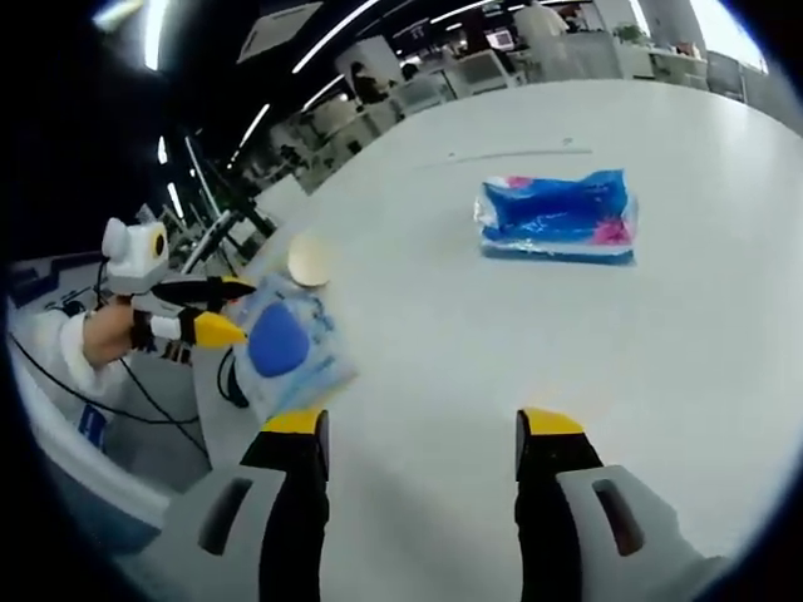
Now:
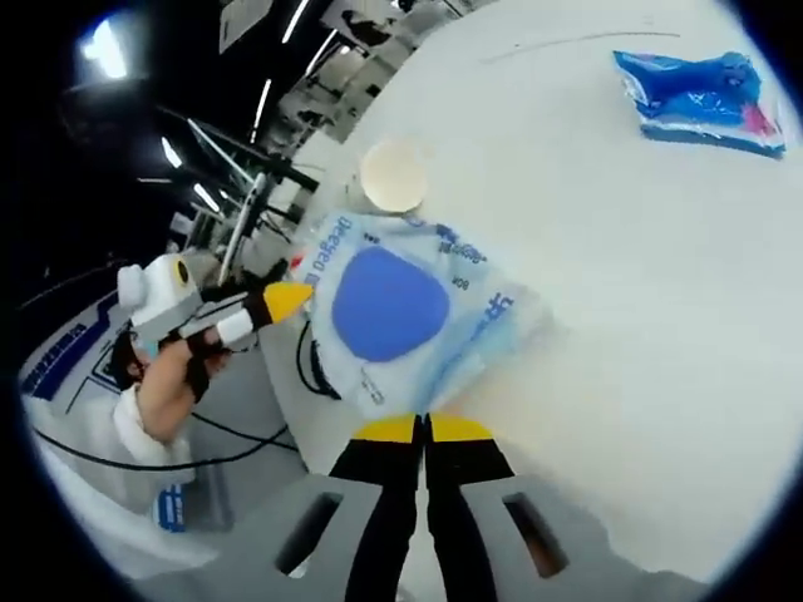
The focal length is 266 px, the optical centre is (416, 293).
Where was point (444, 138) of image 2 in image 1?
[361, 232]
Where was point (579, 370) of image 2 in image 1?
[373, 407]
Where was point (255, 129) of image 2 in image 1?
[239, 149]
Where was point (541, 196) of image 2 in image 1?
[391, 294]
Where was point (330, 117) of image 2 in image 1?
[308, 161]
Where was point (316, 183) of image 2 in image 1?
[271, 230]
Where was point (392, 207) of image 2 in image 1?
[302, 280]
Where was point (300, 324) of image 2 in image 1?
[226, 349]
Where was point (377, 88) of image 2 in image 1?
[357, 146]
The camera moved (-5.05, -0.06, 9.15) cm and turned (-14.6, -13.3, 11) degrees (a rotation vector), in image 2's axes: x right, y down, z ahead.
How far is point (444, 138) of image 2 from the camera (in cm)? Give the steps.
In image 1: (361, 232)
Lens distortion: too large to triangulate
Estimated depth ≈ 25.3 cm
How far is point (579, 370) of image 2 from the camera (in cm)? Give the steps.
In image 1: (373, 407)
Lens distortion: too large to triangulate
Estimated depth ≈ 10.1 cm
